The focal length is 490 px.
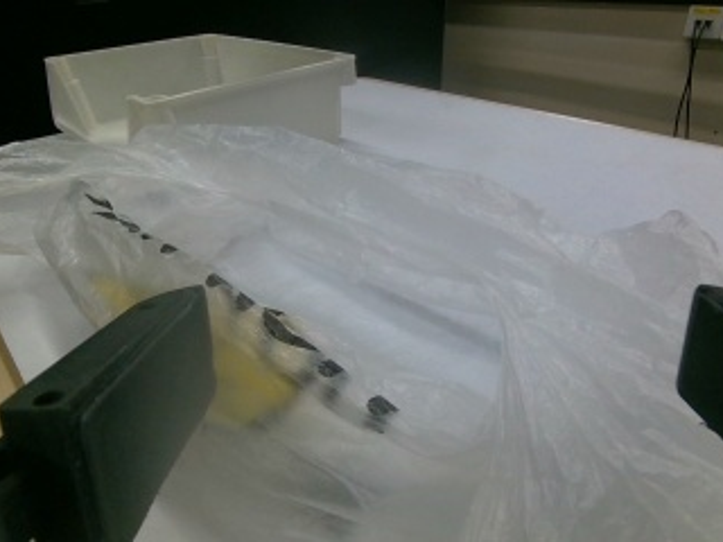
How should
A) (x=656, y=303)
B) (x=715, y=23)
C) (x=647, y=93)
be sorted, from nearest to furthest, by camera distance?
(x=656, y=303) < (x=715, y=23) < (x=647, y=93)

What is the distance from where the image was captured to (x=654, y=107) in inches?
52.81

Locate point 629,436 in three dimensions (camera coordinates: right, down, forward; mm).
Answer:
(103, 64, 180)

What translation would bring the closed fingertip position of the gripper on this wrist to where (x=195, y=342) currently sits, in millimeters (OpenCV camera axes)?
(-46, 6, -26)

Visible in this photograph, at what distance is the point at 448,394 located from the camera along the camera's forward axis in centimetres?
21.1

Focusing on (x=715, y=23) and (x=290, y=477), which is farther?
(x=715, y=23)

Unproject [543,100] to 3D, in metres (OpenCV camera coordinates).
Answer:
(0.598, -0.560, 1.563)

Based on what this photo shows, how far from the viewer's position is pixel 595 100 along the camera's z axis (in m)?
1.446

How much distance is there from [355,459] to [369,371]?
0.049 m

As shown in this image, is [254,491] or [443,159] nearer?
[254,491]

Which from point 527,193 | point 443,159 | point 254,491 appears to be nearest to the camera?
point 254,491

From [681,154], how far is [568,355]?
0.290 m

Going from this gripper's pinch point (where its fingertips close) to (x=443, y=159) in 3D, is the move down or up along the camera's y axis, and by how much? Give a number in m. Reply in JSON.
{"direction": "up", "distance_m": 0.106}

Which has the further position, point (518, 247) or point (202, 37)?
point (202, 37)

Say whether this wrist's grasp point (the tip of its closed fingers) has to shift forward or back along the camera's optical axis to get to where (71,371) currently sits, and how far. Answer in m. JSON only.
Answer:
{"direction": "back", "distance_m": 0.047}

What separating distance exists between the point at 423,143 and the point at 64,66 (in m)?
0.393

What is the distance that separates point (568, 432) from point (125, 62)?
610 mm

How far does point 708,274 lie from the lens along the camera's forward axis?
260mm

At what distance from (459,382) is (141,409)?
6.57 inches

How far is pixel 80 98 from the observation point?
22.05 inches

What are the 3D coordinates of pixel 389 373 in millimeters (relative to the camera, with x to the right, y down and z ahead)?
(13, 47, 225)

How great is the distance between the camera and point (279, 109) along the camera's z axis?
0.421 meters

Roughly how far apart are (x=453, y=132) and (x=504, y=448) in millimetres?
373

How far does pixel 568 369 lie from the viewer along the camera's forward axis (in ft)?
0.694

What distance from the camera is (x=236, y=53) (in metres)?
0.594

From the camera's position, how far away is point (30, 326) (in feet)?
0.935

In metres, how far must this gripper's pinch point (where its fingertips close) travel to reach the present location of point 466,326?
0.141
